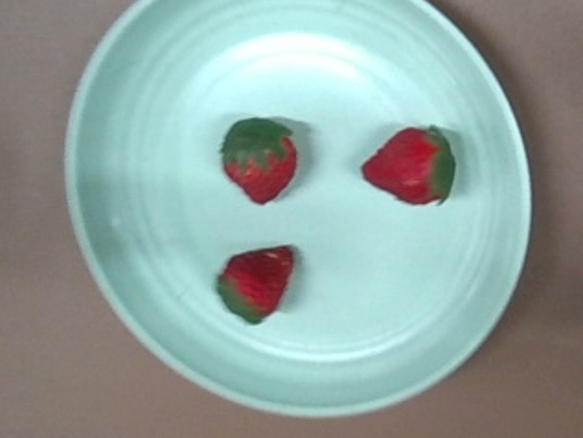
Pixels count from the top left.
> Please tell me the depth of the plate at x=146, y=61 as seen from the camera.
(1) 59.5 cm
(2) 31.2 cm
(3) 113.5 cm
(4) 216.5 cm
(2) 31.2 cm
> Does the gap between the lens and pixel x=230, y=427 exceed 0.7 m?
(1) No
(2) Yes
(1) No
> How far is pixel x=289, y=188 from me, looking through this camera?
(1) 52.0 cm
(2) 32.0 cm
(2) 32.0 cm
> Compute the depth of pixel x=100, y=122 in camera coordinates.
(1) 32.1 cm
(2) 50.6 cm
(1) 32.1 cm
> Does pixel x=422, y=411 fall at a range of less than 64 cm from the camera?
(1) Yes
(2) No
(1) Yes
